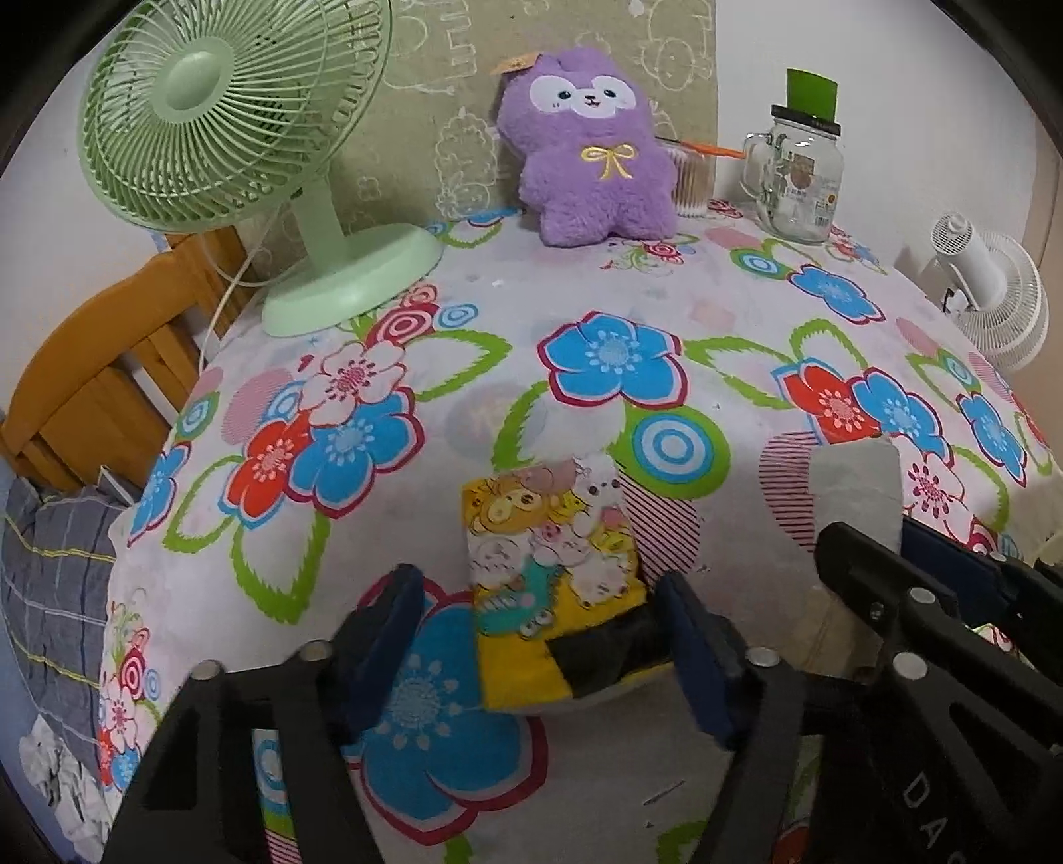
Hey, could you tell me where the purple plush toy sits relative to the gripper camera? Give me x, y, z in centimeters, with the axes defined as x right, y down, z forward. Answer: 4.6, -21.9, 25.1
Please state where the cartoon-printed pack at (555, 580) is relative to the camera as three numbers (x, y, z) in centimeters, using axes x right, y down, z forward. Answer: 0.5, 3.2, 10.9
